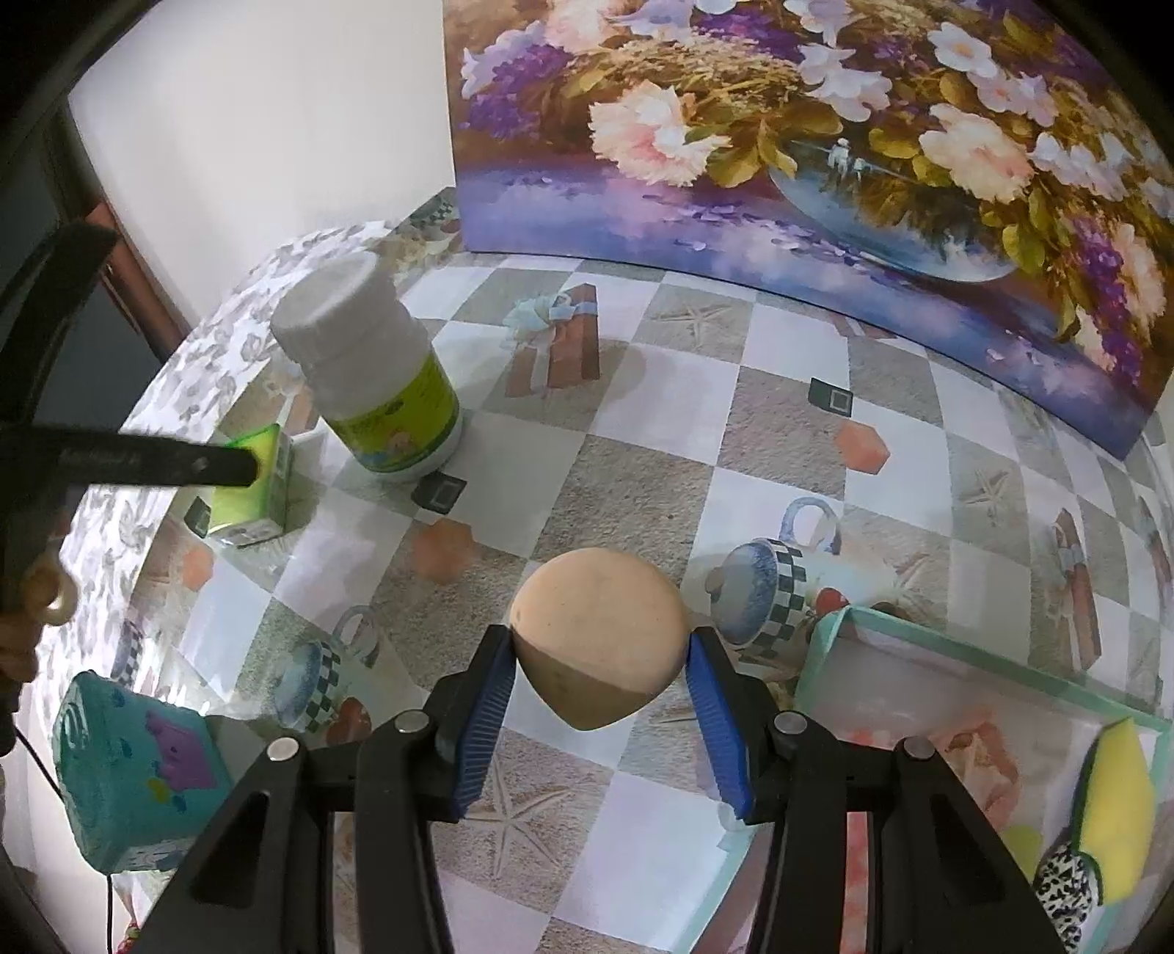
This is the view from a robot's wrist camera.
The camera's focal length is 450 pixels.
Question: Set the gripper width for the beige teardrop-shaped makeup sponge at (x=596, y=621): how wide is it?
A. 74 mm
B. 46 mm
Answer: B. 46 mm

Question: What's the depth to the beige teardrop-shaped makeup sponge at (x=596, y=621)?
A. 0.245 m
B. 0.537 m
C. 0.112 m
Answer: C. 0.112 m

